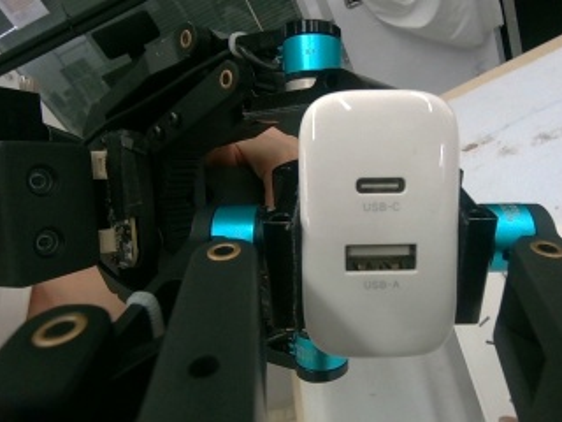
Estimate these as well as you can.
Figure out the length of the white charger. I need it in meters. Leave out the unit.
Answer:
0.059
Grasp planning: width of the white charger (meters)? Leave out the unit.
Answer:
0.035
